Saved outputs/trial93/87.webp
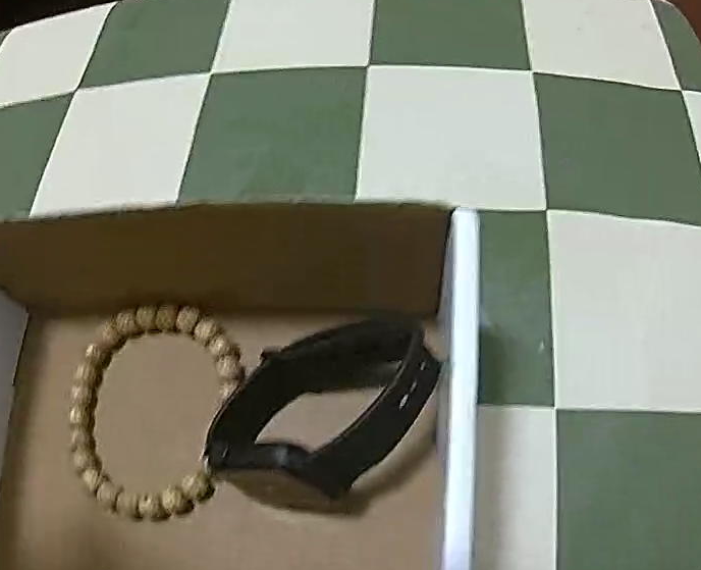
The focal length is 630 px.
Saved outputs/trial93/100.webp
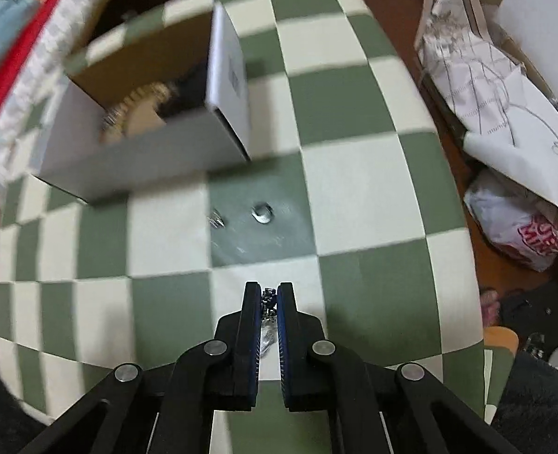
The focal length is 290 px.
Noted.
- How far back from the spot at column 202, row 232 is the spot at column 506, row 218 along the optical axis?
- Roughly 246 millimeters
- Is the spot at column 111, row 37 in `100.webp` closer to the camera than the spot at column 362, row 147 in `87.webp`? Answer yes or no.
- No
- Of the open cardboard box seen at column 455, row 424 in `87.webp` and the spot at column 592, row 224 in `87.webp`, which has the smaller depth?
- The open cardboard box seen at column 455, row 424 in `87.webp`
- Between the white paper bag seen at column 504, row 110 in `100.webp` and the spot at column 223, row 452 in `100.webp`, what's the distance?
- Roughly 691 millimeters
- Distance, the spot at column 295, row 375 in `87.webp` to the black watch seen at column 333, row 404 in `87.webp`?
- Roughly 19 millimeters
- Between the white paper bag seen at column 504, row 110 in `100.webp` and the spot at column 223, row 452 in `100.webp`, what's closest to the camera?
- The spot at column 223, row 452 in `100.webp`
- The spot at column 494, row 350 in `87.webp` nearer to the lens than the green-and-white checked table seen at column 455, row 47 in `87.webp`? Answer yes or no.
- Yes
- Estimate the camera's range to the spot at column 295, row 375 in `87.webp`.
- Roughly 208 millimeters
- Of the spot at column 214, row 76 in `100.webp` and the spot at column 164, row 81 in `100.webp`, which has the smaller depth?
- The spot at column 214, row 76 in `100.webp`
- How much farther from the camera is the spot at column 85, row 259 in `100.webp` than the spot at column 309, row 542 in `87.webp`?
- 33 millimeters
